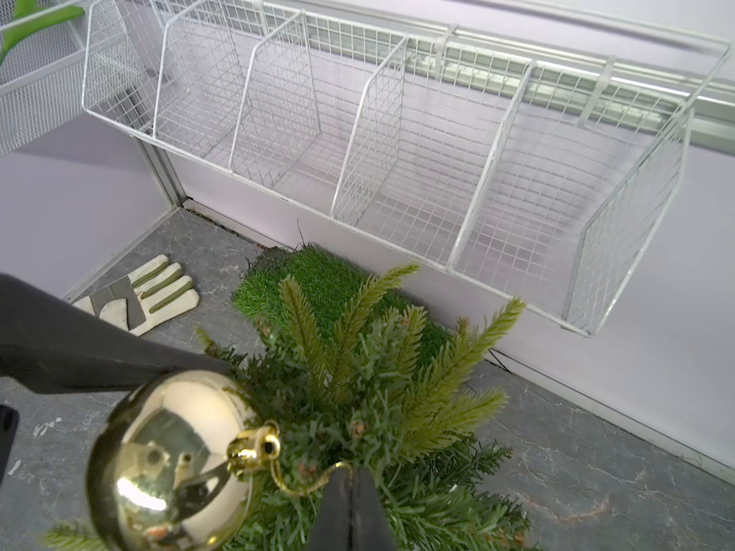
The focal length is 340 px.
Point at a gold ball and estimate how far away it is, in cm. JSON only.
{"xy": [168, 496], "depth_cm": 9.3}
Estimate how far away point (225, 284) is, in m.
0.64
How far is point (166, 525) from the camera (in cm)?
9.3
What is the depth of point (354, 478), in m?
0.09
